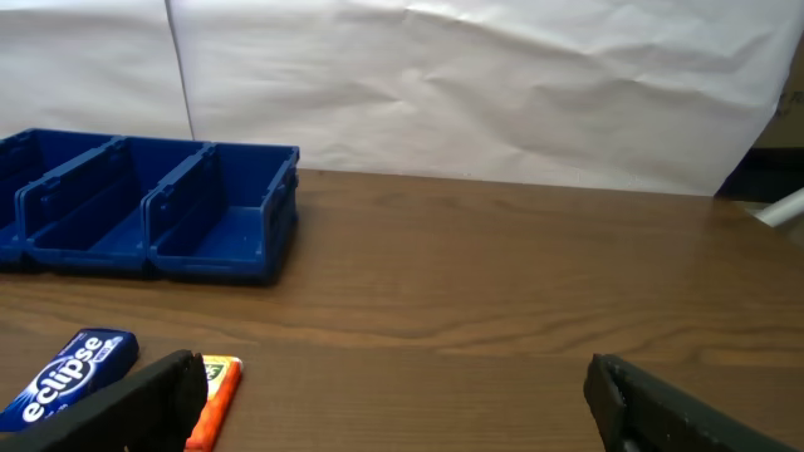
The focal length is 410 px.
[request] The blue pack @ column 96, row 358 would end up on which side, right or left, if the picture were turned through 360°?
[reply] Left
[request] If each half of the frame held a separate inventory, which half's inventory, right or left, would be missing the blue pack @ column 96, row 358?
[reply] Right
